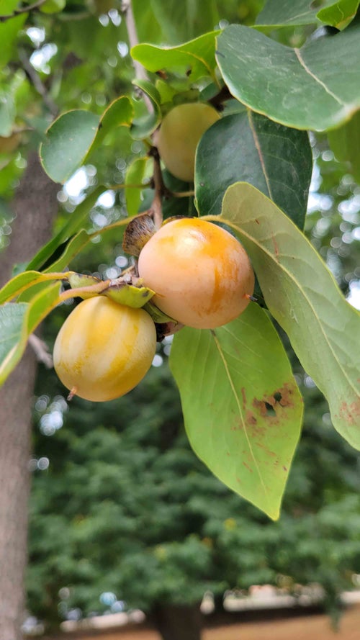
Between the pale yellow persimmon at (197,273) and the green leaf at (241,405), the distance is 7.3cm.
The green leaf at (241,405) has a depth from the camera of 32.2cm.
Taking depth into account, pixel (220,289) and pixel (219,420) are 7.6cm apart.
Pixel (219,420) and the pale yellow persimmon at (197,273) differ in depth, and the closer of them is the pale yellow persimmon at (197,273).
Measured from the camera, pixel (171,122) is 34.3cm away.
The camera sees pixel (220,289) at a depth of 27.0cm.
